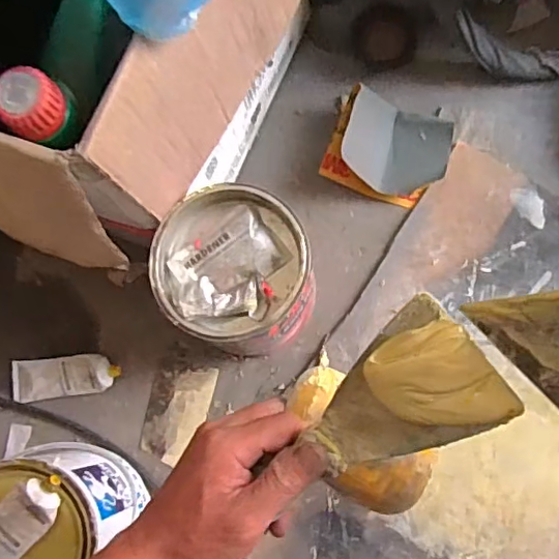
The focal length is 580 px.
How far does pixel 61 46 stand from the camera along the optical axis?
460 mm

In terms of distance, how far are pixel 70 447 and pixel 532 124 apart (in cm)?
64.8

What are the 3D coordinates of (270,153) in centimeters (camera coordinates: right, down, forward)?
(-1.1, -15.0, 73.9)

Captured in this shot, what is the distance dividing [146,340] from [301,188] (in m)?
0.266

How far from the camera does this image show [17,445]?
693 mm

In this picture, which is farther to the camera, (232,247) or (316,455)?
(232,247)

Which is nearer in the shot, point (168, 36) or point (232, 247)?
point (168, 36)

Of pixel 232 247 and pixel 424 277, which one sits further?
pixel 424 277

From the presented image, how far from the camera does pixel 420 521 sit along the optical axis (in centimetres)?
61.5

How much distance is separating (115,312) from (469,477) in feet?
1.516

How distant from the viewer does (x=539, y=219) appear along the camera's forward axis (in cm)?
67.9

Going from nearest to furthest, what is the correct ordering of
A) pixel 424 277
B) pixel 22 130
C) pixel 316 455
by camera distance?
pixel 316 455
pixel 22 130
pixel 424 277

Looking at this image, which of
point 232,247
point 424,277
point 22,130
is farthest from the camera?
point 424,277

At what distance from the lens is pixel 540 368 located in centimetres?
27.0

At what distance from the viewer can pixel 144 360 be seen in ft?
2.287

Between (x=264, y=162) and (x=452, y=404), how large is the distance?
514 mm

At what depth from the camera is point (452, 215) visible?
692 millimetres

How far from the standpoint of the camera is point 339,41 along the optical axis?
29.45 inches

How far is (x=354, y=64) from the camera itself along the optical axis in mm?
742

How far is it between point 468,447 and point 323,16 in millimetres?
548

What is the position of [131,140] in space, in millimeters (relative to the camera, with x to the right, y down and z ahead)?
(-114, -103, 459)

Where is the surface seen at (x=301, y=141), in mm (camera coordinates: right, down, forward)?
(28, -164, 739)

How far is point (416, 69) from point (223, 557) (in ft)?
2.069
